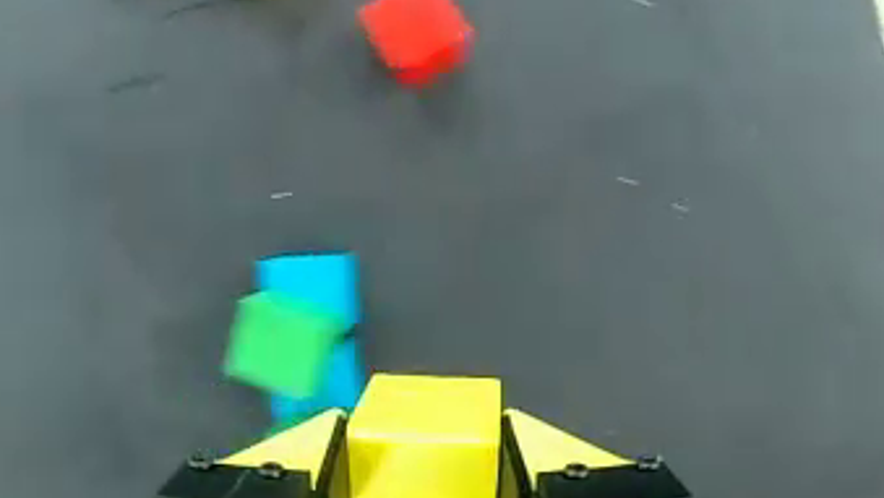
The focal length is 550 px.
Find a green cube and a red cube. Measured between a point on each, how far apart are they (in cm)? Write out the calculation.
Green cube: pixel (282, 340), depth ≈ 18.0 cm
Red cube: pixel (415, 27), depth ≈ 21.1 cm
Offset in the image plane ≈ 12.6 cm
Depth offset = 21.1 - 18.0 = 3.1 cm
Total distance = sqrt(offset in the image plane^2 + depth offset^2) = sqrt(12.6^2 + 3.1^2) = 13.0 cm
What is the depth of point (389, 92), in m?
0.242
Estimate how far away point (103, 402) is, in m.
0.243
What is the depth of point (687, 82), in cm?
23.5
